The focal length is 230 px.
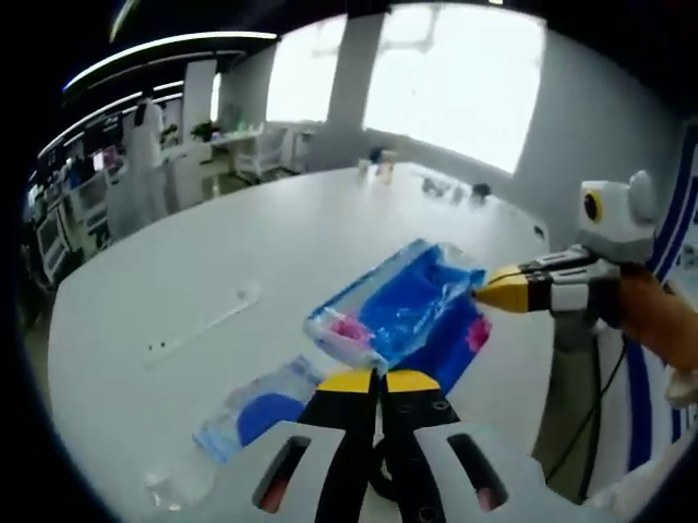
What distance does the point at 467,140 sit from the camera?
5.813ft

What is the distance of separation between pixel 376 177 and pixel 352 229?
1.951 feet

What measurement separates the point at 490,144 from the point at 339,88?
193.1 cm

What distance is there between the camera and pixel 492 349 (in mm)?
401

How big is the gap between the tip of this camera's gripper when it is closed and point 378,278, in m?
0.07

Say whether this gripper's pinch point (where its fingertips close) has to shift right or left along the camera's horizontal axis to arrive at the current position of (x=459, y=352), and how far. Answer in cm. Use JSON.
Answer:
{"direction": "right", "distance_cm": 6.5}

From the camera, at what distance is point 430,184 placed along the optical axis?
1.21 meters

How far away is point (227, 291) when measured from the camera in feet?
1.34

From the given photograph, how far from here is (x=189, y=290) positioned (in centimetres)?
38.4

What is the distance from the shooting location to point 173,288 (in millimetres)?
377

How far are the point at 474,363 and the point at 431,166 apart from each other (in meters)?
2.14

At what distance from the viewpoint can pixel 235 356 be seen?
30.7 centimetres

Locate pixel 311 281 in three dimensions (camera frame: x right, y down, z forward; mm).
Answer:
(-125, 27, 477)

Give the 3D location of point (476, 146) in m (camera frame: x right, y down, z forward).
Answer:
(0.958, -1.117, 1.749)

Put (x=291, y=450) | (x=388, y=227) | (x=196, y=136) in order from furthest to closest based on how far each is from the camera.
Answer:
(x=196, y=136) > (x=388, y=227) > (x=291, y=450)

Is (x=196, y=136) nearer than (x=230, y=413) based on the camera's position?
No

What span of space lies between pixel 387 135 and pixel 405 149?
0.872 ft

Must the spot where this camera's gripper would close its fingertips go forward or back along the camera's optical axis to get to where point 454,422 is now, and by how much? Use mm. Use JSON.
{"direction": "back", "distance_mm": 65}

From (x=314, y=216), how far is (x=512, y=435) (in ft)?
2.49

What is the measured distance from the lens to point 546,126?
1.24m

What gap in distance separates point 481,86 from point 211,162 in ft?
16.63

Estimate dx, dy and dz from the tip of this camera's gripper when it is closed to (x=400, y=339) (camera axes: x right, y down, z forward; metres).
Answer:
(0.021, -0.008, 0.011)

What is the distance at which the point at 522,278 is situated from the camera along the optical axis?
157mm

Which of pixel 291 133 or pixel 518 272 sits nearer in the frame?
pixel 518 272

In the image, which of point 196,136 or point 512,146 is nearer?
point 512,146

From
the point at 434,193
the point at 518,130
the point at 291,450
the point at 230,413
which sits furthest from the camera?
the point at 518,130

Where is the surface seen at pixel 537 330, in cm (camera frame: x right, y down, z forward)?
(41.3, 15.4, 45.5)
